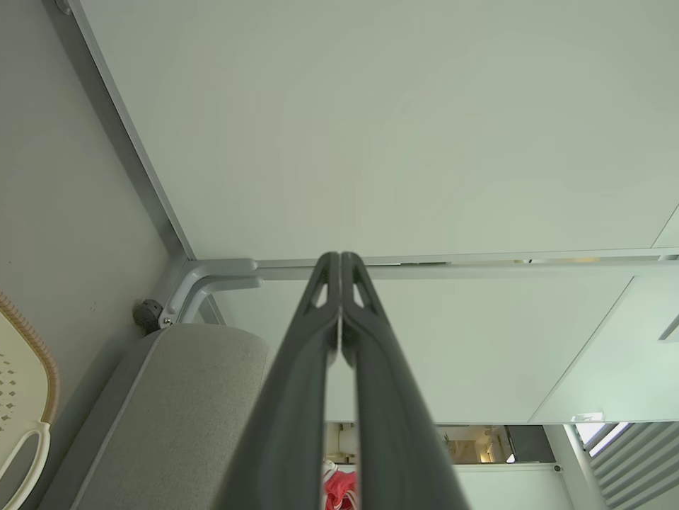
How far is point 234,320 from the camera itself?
106.3cm

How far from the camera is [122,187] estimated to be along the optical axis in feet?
2.376

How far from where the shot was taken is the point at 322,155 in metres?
0.686

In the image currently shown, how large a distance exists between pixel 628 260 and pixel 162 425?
108.3 centimetres

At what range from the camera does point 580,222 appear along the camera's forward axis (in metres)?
0.784

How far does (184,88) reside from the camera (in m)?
0.597

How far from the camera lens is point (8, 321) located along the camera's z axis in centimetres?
34.5

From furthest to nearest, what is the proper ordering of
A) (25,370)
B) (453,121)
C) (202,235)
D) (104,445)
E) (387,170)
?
(202,235), (387,170), (453,121), (104,445), (25,370)

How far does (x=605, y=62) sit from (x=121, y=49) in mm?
810

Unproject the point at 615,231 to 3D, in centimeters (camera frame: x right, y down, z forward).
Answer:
(63.8, -5.5, 80.0)

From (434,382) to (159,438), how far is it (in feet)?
3.250

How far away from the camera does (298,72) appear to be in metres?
0.579

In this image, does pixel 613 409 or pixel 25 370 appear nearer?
pixel 25 370

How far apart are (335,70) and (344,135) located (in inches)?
4.66

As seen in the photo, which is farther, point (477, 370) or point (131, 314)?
point (477, 370)

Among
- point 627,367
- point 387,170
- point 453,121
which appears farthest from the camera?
point 627,367

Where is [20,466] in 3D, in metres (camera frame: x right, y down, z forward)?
(-0.466, 0.310, 0.472)

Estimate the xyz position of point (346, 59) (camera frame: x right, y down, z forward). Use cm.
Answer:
(1.2, -32.4, 56.4)

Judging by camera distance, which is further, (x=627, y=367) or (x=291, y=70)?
(x=627, y=367)

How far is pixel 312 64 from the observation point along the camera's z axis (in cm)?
57.0

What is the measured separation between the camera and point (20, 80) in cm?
48.6

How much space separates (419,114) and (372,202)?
20.9 centimetres

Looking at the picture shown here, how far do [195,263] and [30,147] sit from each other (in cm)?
44.8
